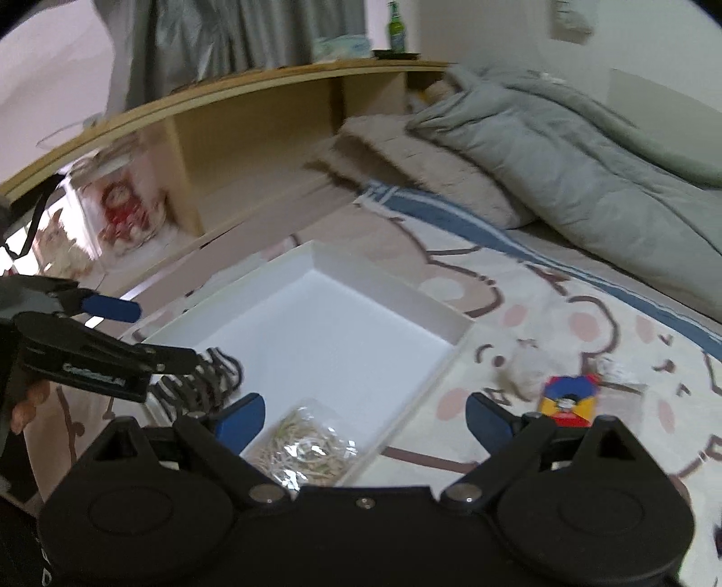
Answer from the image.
Calculate the distance from the green bottle at (396, 28) to the patterned blanket at (563, 294). Reply in plain English.
About 112.9 cm.
Calculate the distance from point (543, 201) to point (409, 301). Reply in plain English.
About 36.9 cm.
Calculate the distance from point (254, 240) to the colourful small box at (569, 400). Reply in plain English.
About 57.6 cm.
Calculate the distance from point (338, 72) to the wooden shelf at (270, 81). Reply in plain English.
About 19.9 cm.
Calculate the distance from point (117, 198) to point (432, 226). Reply in plain English.
About 64.5 cm.
Determine whether the green bottle at (396, 28) is positioned at a distance of less than 180 cm from the camera. True or false?
True.
hey which is further back, the wooden shelf at (270, 81) or the colourful small box at (569, 400)
Reply in plain English.
The wooden shelf is the farther one.
